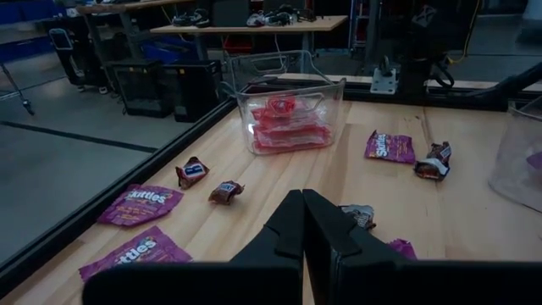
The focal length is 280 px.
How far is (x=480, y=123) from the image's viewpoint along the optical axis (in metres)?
0.482

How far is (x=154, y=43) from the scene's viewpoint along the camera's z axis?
3.035 meters

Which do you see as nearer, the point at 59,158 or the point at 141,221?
the point at 141,221

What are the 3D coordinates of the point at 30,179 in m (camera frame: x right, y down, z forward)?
(-1.714, 0.172, 1.915)

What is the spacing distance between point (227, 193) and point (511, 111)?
1.069 ft

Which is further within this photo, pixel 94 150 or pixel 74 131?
pixel 74 131

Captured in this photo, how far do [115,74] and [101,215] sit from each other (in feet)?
9.307

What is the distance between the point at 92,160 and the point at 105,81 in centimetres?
179.9

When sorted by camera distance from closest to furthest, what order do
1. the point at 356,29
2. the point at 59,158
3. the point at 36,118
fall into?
the point at 59,158 → the point at 36,118 → the point at 356,29

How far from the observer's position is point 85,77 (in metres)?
3.438

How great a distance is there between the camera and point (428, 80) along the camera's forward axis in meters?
0.577

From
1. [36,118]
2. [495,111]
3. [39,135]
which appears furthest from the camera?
[36,118]

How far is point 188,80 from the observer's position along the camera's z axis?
235.4cm

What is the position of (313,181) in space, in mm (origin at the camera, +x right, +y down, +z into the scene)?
(56, 37, 374)

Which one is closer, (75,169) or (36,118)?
(75,169)

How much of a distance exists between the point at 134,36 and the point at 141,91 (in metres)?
0.787

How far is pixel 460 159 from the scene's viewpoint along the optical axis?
395 mm

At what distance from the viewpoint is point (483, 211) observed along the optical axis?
30.7 cm

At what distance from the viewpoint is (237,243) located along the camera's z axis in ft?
0.960

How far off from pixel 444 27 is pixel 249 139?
402mm

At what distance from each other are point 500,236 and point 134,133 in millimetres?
2617

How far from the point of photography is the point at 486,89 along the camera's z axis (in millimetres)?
533

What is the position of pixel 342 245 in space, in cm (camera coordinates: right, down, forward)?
(1.6, 2.1, 6.3)
